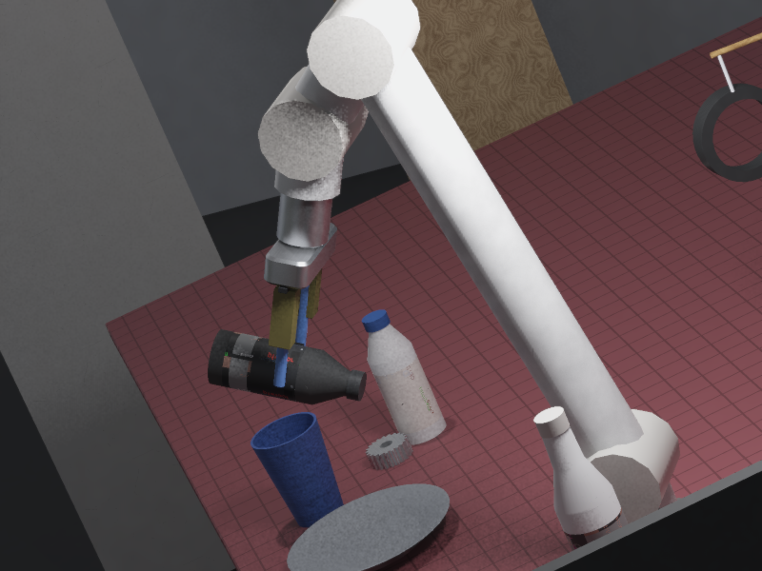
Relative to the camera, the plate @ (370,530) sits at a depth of 386 centimetres.
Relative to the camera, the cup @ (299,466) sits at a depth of 391 centimetres.
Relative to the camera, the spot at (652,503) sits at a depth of 346 centimetres.
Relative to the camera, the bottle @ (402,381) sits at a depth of 401 centimetres.
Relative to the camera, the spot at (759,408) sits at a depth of 376 centimetres.
